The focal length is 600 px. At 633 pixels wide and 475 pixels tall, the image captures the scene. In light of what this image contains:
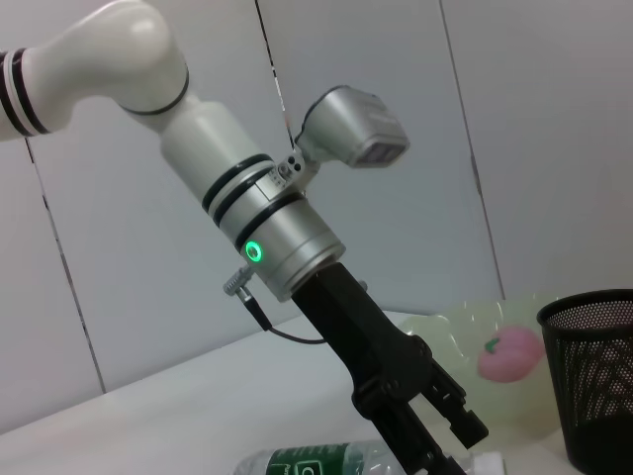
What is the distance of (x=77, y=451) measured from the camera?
68.2cm

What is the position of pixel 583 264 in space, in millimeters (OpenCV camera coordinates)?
(269, 27, 626)

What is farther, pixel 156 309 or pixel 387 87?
pixel 156 309

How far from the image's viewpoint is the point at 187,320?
3.151 feet

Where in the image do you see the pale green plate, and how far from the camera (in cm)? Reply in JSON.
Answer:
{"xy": [460, 332], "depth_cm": 64.5}

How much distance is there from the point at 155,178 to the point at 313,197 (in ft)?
0.855

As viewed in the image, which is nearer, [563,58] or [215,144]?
[215,144]

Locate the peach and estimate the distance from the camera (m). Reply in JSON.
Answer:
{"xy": [510, 353], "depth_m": 0.535}

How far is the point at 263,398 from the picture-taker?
70.2 centimetres

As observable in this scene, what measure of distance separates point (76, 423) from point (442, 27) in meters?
0.668

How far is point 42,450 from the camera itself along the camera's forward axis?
0.710m

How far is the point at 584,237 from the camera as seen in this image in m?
0.615

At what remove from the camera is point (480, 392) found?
50.7 centimetres

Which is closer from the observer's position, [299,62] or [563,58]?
[563,58]

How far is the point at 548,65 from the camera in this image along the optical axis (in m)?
0.591

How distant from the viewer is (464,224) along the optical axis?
0.749 meters

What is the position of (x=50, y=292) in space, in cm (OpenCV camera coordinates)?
(-39.2, 7.7, 87.0)

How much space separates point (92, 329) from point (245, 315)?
0.786 ft

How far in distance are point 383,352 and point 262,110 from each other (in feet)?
2.310
